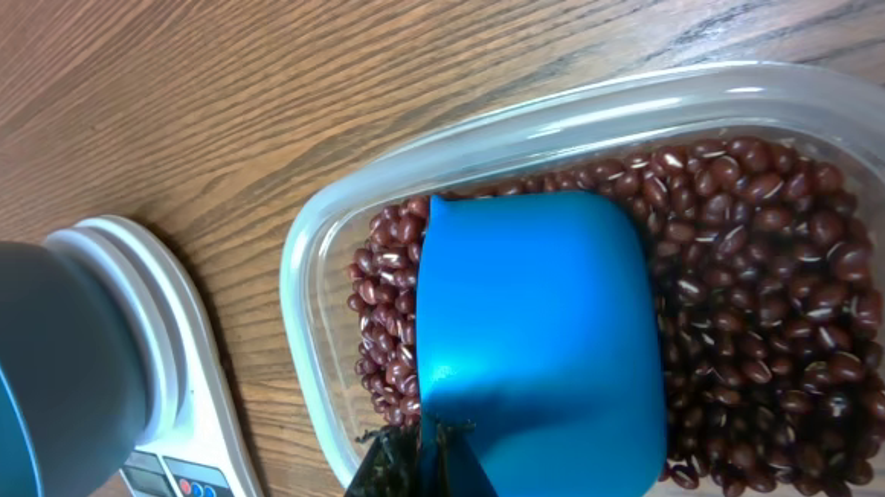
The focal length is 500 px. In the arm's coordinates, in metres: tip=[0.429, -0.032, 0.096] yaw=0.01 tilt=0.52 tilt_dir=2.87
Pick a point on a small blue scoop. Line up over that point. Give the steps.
Small blue scoop: pixel (540, 368)
Going straight down, the gripper lands at: (469, 411)
Gap right in the image ≈ 0.012 m
Gap up in the image ≈ 0.010 m
Image right, in the arm's axes = (cos(yaw), sin(yaw)) = (cos(0.01), sin(0.01)) = (1.000, 0.010)
Image up, in the arm's axes = (-sin(yaw), cos(yaw)) = (-0.010, 1.000)
Move = gap right × image right + gap up × image up = 0.012 × (1.000, 0.010) + 0.010 × (-0.010, 1.000) = (0.012, 0.010) m
Target = tip + move = (0.429, -0.032) + (0.012, 0.010) = (0.441, -0.022) m
Length of the move = √(0.012² + 0.010²) = 0.016 m
Lined up already (within 0.02 m)? 0.016 < 0.02, so yes
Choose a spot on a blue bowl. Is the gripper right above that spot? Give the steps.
Blue bowl: pixel (46, 366)
Going straight down, the gripper lands at: (469, 411)
Gap right in the image ≈ -0.211 m
Gap up in the image ≈ -0.044 m (measured in the arm's xy plane; from this camera angle, the point appears above the landing spot)
Image right, in the arm's axes = (cos(yaw), sin(yaw)) = (cos(0.01), sin(0.01)) = (1.000, 0.010)
Image up, in the arm's axes = (-sin(yaw), cos(yaw)) = (-0.010, 1.000)
Move = gap right × image right + gap up × image up = -0.211 × (1.000, 0.010) + (-0.044) × (-0.010, 1.000) = (-0.211, -0.046) m
Target = tip + move = (0.429, -0.032) + (-0.211, -0.046) = (0.218, -0.078) m
Length of the move = √((-0.211)² + (-0.046)²) = 0.216 m
Lined up (within 0.02 m)? 0.216 ≥ 0.02, so no
